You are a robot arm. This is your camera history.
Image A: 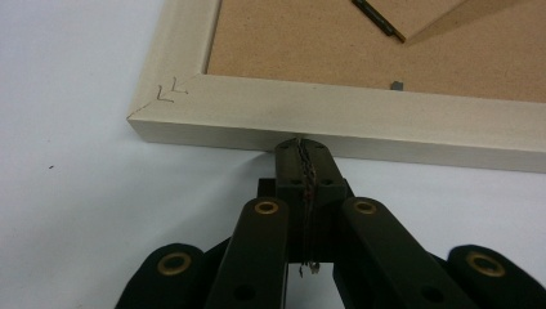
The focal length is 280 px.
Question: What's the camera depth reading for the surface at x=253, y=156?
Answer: 4.7 inches.

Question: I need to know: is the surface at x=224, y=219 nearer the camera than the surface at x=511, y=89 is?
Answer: Yes.

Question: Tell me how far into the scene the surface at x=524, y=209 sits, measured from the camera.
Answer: 4.5 inches.

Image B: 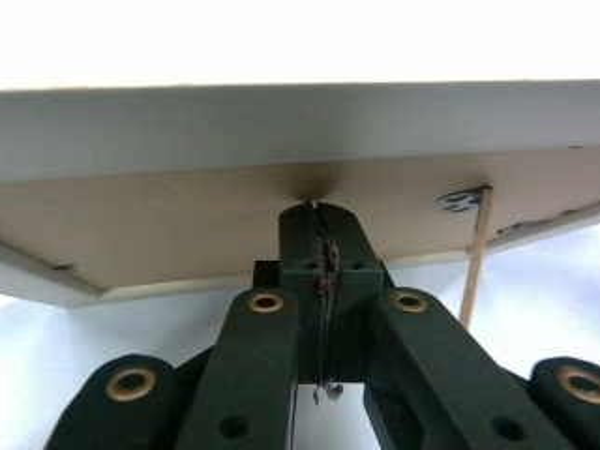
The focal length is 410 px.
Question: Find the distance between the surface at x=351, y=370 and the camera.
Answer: 3.4 inches.

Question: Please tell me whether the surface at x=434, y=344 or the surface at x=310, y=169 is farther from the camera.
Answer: The surface at x=310, y=169.

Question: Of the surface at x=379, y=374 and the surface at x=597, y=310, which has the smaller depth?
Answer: The surface at x=379, y=374.

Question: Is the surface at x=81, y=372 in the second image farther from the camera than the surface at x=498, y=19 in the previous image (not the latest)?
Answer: Yes.

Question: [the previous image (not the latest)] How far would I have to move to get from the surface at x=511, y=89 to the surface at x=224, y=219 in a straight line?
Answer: 6.0 inches.

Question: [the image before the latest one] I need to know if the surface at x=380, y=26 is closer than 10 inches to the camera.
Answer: Yes.

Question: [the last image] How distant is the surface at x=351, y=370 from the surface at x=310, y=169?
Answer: 1.7 inches.

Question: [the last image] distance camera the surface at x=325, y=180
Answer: 3.8 inches.

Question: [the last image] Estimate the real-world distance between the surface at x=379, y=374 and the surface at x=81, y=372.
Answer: 6.8 inches.

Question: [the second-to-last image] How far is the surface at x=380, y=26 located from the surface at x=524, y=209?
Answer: 4.3 inches.

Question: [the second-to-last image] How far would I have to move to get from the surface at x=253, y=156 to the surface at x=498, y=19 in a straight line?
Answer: 6.4 inches.

